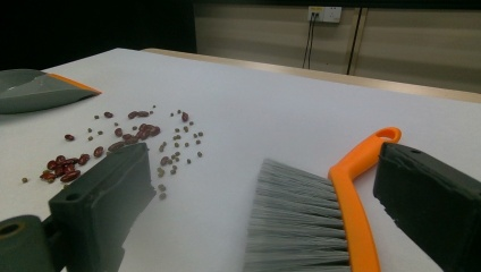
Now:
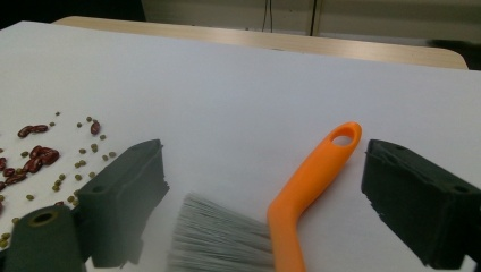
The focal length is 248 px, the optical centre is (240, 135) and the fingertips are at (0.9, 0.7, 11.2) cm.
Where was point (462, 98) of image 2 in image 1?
out of view
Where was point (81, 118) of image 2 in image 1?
[172, 110]
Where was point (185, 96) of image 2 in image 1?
[252, 103]
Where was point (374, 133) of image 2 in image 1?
[412, 138]
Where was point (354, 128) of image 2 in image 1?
[395, 131]
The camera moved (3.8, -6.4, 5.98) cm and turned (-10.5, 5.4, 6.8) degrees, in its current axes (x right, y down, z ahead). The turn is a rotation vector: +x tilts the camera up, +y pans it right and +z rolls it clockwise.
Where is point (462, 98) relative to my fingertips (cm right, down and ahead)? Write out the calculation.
Match in image 1: out of view, so can't triangulate
Depth ~ 24.3 cm
Right of the camera ~ 22.0 cm
Down from the camera ~ -3.7 cm
Offset = (right, down, depth) - fingertips = (22.0, -3.7, 24.3) - (0.9, 0.7, 11.2) = (21.1, -4.4, 13.1) cm
Between the fingers? no
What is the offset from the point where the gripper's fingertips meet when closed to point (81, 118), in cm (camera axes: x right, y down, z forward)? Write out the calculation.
Match in image 1: (172, 110)
Lens distortion: small
With the camera's turn undone = (172, 110) rotated by (10.5, -5.4, -6.8) degrees = (138, 72)
Parallax in x = 138 - 81 = 57 px
Pixels from centre = 138 - 240 = -102 px
Depth = (focal length * move right - pixels from centre * move ahead) / parallax = (248 * 3.8 - (-102) * 5.98) / 57 = (942.4 - (-609.96)) / 57 = 1552.36 / 57 = 27.2 cm
Right of the camera ~ -17.7 cm
Down from the camera ~ -1.9 cm
Offset = (right, down, depth) - fingertips = (-17.7, -1.9, 27.2) - (0.9, 0.7, 11.2) = (-18.6, -2.6, 16.0) cm
Between the fingers? no
